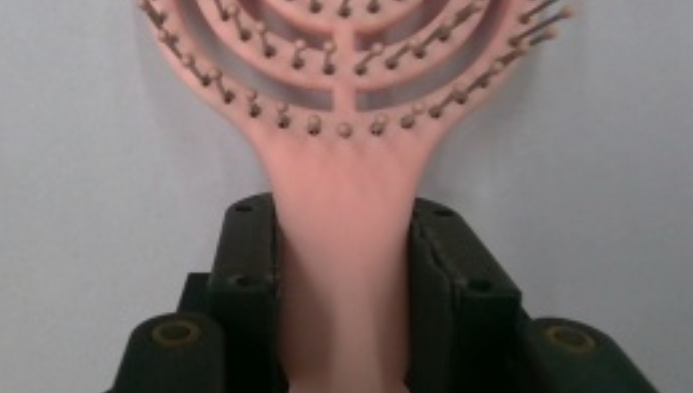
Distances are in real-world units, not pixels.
Judging from the image, how far is the spot at (175, 346) from the spot at (44, 108)?
6.9 cm

Estimate the camera's range to the spot at (319, 81).
7.8 cm

Let me know the depth of the spot at (36, 236).
10.9 cm

